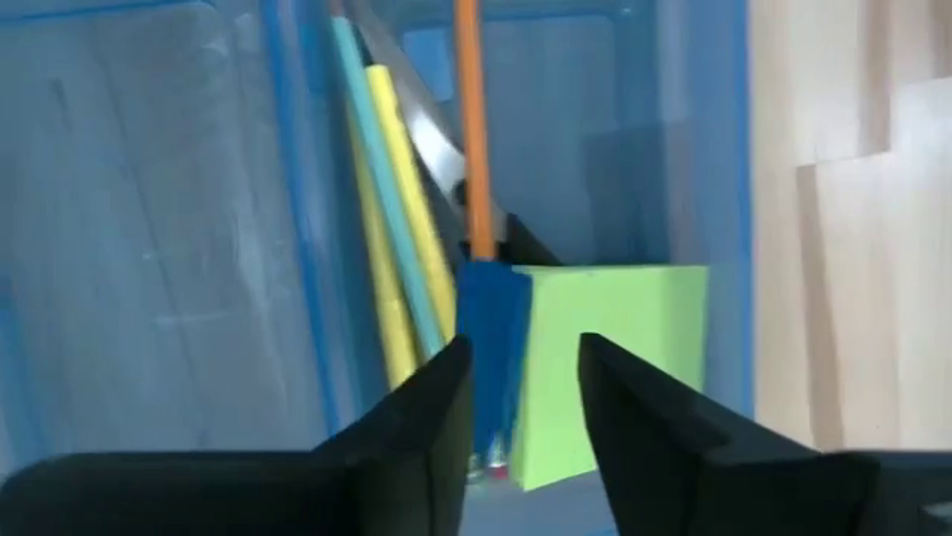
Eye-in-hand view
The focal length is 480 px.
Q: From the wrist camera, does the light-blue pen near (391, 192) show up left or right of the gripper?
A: left
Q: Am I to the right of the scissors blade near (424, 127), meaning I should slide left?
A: Yes
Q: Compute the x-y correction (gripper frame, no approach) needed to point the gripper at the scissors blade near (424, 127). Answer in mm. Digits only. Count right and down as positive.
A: [-31, -45]
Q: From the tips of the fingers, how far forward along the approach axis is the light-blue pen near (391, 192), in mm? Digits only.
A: 71
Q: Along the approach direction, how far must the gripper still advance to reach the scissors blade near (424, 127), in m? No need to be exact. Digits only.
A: 0.08
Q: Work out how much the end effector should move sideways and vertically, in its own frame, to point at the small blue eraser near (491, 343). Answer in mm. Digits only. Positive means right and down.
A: [-7, 22]
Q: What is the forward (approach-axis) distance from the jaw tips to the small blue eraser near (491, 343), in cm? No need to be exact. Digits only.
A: 5
